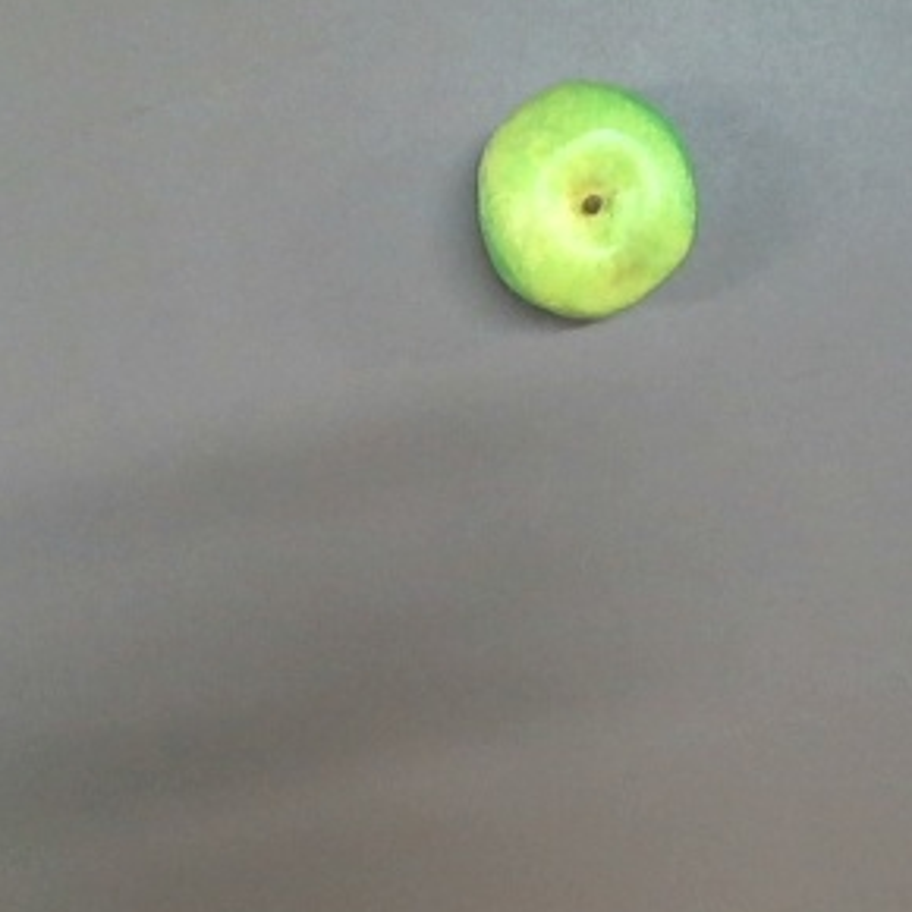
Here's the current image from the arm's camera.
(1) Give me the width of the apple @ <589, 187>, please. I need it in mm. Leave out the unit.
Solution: 77
